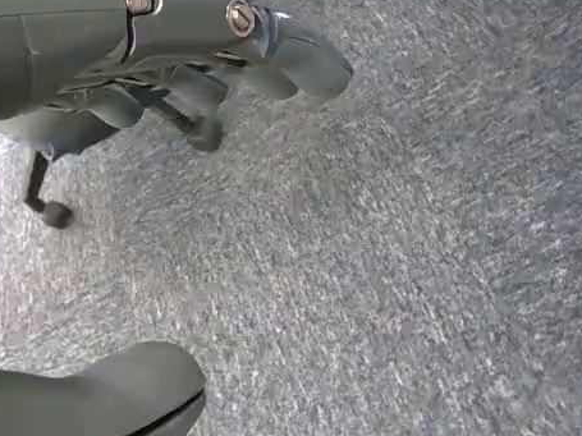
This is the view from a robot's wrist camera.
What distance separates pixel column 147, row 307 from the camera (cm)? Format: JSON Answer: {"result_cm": 79.6}
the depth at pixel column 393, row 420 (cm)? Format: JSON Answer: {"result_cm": 59.9}
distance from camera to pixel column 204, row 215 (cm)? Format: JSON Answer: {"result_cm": 82.4}
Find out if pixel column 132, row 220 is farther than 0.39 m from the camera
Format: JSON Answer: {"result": true}
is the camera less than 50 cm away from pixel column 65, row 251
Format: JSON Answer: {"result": false}
